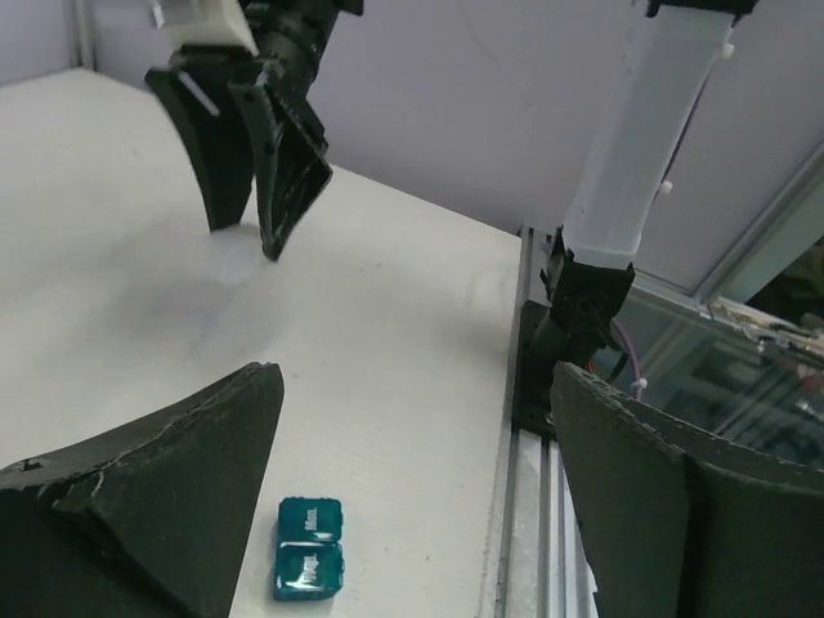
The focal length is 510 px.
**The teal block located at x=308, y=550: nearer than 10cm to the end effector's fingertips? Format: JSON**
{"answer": false}

